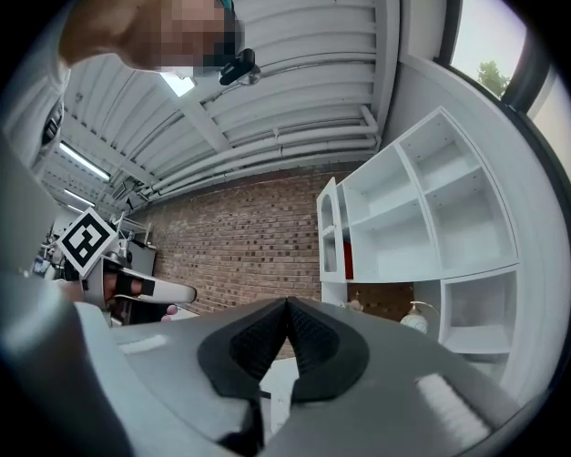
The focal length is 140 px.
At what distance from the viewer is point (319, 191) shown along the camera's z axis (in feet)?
4.653

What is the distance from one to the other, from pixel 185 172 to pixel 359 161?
7.411ft

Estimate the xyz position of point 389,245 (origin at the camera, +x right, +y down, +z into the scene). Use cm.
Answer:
(63.3, 10.4, 71.7)

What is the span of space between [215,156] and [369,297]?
84.46 inches

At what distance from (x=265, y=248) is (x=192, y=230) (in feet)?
3.968

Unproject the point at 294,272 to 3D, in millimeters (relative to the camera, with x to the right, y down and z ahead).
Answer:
(83, 404, 1218)

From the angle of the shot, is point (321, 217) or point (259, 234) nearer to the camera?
point (321, 217)

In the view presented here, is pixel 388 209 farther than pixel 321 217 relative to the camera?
No

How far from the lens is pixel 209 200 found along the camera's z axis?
184.6 cm

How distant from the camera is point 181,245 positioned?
68.45 inches

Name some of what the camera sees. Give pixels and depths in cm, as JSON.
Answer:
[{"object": "door", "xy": [329, 236], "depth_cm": 91.9}]

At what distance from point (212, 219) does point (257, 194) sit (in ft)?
2.293

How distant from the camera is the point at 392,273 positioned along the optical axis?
26.58 inches

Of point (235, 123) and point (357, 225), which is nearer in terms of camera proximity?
point (357, 225)

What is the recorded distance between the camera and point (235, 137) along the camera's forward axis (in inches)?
61.48

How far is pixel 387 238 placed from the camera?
733mm

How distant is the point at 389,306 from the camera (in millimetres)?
905

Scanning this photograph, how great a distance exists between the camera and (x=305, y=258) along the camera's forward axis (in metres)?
1.234
